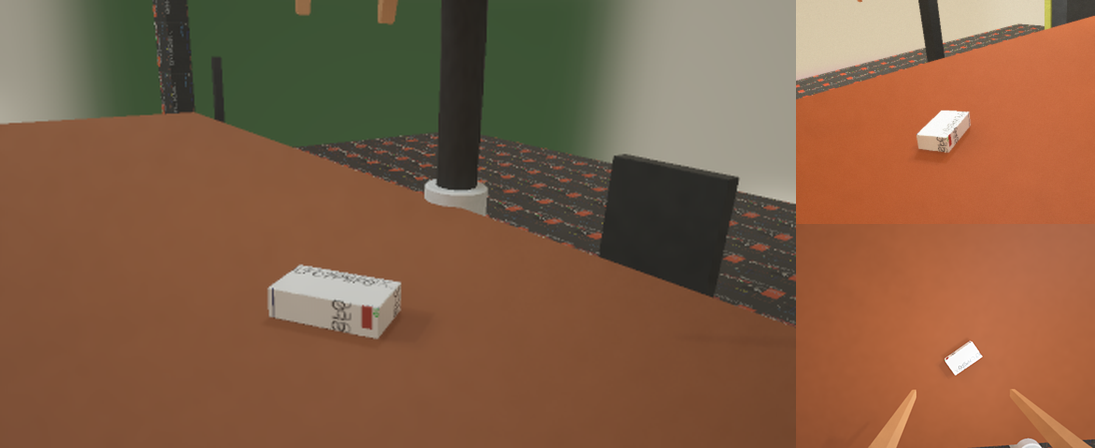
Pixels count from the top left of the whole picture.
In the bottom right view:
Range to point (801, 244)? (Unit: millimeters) 330 mm.
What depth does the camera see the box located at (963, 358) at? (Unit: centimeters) 33.7 cm.
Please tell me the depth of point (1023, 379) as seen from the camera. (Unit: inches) 14.8 in.
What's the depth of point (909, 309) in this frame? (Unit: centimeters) 35.0 cm.
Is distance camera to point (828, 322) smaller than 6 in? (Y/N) N.
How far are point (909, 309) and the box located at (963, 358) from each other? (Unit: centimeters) 21.8 cm.
